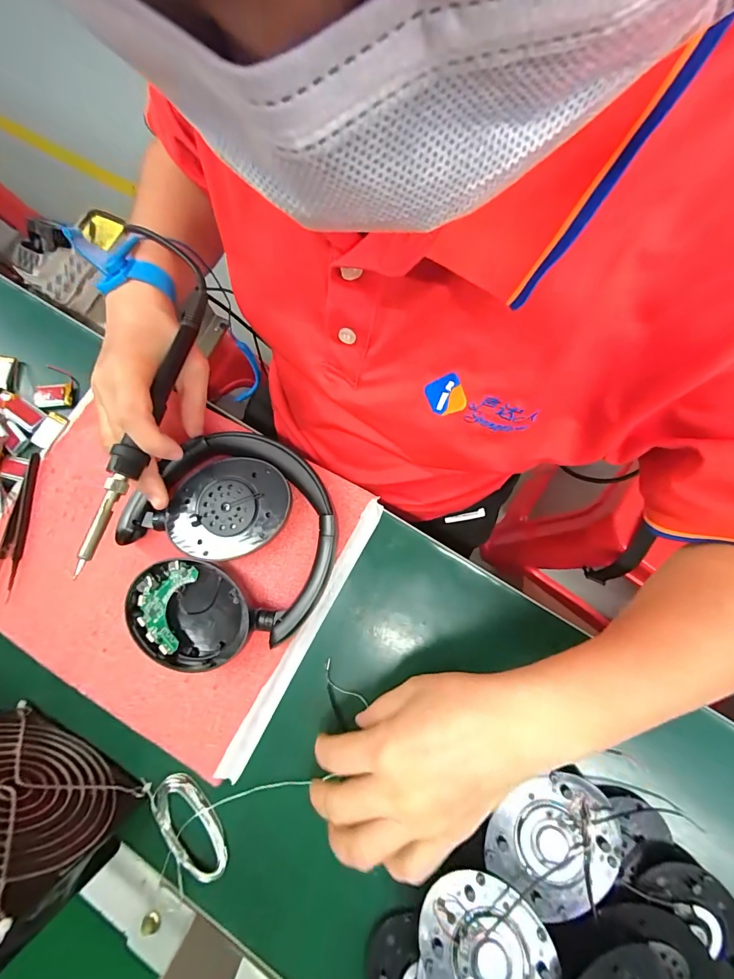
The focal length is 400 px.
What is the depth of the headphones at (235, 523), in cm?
29.6
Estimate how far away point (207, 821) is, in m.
0.268
